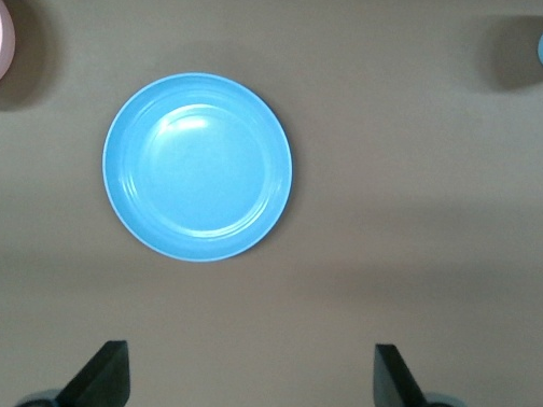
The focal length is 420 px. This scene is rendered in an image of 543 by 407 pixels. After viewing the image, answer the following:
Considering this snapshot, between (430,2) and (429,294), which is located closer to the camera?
(430,2)

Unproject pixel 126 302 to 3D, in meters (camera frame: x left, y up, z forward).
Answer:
(0.170, -0.116, 0.493)

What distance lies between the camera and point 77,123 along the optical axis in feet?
1.510

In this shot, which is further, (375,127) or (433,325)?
(433,325)

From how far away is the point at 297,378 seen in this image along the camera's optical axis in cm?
50.4

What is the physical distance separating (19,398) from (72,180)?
0.934 feet

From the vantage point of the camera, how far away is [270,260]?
1.576ft

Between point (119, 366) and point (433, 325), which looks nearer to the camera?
point (119, 366)

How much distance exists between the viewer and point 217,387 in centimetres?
50.8

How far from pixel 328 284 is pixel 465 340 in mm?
181

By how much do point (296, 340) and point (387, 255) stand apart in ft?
0.483

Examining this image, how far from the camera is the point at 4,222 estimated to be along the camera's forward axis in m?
0.480

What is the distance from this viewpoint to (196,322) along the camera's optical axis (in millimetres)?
495

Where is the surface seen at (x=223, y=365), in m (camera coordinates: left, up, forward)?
(0.057, -0.195, 0.503)

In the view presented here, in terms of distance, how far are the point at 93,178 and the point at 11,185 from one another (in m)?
0.094

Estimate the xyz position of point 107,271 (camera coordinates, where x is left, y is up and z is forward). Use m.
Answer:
(0.190, -0.079, 0.488)

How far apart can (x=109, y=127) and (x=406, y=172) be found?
0.332 m

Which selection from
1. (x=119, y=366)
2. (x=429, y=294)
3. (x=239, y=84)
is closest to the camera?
(x=119, y=366)

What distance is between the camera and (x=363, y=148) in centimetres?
45.6

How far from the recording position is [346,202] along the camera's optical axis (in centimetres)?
46.7

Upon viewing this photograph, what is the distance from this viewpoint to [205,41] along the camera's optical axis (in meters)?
0.443

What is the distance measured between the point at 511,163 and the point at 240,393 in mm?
415

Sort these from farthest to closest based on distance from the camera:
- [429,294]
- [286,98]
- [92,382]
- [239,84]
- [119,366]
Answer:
[429,294] > [286,98] > [239,84] > [119,366] > [92,382]
